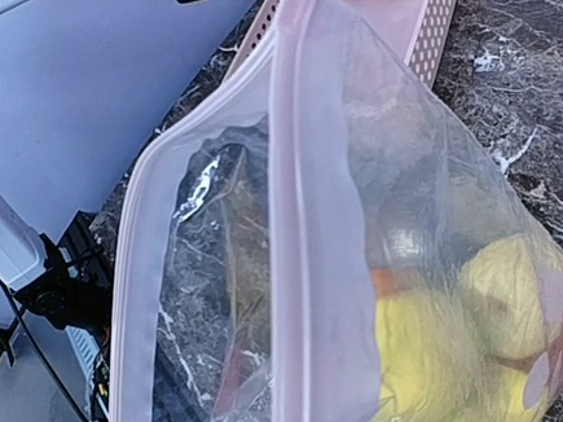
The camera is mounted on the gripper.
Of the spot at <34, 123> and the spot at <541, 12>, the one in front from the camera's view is the spot at <541, 12>.
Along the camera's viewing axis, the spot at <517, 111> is 36.5 centimetres out.
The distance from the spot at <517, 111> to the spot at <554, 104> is 3.8 centimetres.
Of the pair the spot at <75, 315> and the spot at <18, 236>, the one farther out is the spot at <75, 315>.
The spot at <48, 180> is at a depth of 62.8 centimetres.
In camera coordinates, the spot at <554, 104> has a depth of 34.7 centimetres.
